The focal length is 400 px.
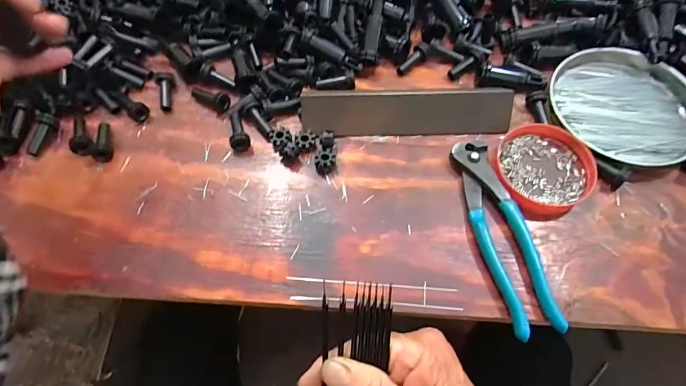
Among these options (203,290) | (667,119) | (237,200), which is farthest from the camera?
(667,119)

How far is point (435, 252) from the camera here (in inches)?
12.59

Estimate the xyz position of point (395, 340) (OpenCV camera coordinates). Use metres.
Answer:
(0.031, 0.087, 0.240)

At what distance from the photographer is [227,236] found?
0.33 metres

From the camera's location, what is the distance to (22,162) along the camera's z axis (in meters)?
0.36

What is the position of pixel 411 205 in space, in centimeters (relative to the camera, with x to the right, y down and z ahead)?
(5.9, 1.0, 34.3)

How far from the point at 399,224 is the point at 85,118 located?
1.008 feet

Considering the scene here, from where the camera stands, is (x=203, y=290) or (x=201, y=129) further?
(x=201, y=129)

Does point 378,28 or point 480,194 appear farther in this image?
point 378,28

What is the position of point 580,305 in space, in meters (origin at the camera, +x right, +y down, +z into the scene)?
(0.180, 0.085, 0.306)

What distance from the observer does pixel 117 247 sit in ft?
1.06

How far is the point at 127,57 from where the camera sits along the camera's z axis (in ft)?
1.34

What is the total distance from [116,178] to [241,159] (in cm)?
10.8

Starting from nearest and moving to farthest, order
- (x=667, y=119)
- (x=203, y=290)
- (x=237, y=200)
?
(x=203, y=290), (x=237, y=200), (x=667, y=119)

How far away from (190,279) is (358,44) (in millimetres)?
272

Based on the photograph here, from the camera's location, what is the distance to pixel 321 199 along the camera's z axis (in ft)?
1.13

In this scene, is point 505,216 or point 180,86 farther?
point 180,86

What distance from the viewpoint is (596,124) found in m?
0.38

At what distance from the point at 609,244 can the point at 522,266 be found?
0.08 m

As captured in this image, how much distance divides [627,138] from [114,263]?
461mm

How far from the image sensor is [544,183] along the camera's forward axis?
35.0 centimetres

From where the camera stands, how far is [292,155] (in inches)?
13.79

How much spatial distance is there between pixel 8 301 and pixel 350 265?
8.89 inches
